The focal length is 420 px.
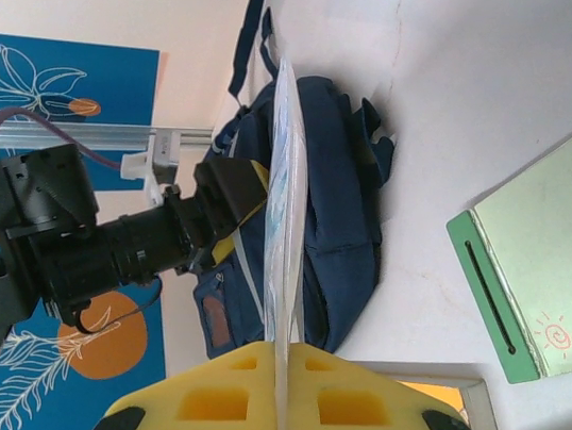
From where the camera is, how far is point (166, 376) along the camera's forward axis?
2.605 feet

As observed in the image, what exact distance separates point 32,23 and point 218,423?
74.7 cm

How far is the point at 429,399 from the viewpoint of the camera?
6.8 centimetres

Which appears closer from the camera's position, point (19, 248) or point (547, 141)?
point (547, 141)

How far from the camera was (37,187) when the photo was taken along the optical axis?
0.30m

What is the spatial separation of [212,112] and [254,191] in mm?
611

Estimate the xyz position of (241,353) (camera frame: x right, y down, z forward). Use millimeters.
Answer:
(-9, 28, 83)

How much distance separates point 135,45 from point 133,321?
1.672 ft

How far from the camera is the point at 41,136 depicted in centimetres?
85.5

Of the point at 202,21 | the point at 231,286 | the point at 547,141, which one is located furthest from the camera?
the point at 202,21

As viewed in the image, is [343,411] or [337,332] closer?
[343,411]

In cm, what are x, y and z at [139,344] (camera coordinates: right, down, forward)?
(-28.1, 24.9, 79.7)

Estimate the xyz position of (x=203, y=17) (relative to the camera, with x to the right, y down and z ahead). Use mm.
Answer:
(-132, -317, 663)

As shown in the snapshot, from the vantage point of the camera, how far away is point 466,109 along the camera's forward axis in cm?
25.4

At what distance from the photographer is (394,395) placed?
0.07m

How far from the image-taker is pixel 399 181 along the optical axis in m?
0.32

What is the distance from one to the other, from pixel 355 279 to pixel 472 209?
0.12 m

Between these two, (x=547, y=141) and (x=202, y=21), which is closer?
(x=547, y=141)

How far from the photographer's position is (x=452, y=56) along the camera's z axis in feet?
0.86

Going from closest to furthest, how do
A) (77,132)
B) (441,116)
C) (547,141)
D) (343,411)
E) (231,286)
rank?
(343,411)
(547,141)
(441,116)
(231,286)
(77,132)

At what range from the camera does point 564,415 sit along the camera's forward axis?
204 millimetres

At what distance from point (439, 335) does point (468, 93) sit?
0.16 m

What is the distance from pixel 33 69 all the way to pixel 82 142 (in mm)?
198
